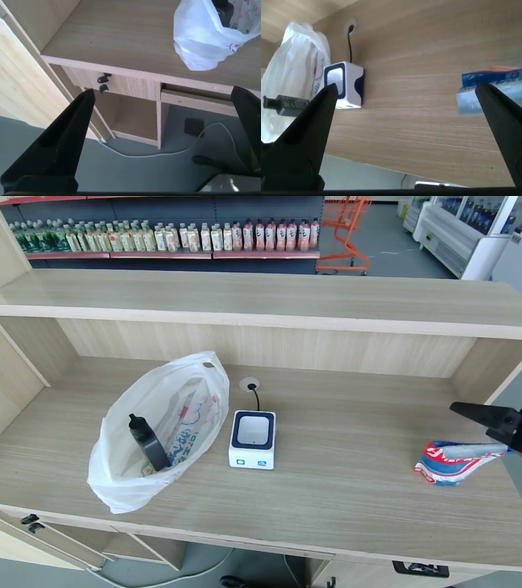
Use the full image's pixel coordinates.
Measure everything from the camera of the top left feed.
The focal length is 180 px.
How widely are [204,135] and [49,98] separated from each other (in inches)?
33.65

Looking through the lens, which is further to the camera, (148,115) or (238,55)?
(148,115)

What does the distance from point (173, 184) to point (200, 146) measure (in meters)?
0.266

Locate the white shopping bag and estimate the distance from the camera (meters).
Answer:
(205, 37), 0.324 meters

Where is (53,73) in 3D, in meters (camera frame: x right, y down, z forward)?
(-0.237, -0.076, 0.561)

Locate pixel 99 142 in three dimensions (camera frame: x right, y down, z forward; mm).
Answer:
(-192, 281, 1105)

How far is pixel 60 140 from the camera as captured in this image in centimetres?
8.7

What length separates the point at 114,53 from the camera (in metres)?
0.461

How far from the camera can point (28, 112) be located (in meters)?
0.931

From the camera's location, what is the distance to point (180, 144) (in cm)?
101.8

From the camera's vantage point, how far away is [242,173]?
888 millimetres

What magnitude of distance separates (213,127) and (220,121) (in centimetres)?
6.5

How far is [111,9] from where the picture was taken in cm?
56.6

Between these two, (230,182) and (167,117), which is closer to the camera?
(230,182)

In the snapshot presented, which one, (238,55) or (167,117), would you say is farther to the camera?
(167,117)

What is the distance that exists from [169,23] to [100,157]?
848mm

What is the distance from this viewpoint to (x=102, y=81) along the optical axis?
490 millimetres

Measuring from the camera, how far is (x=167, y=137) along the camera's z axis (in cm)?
105.5
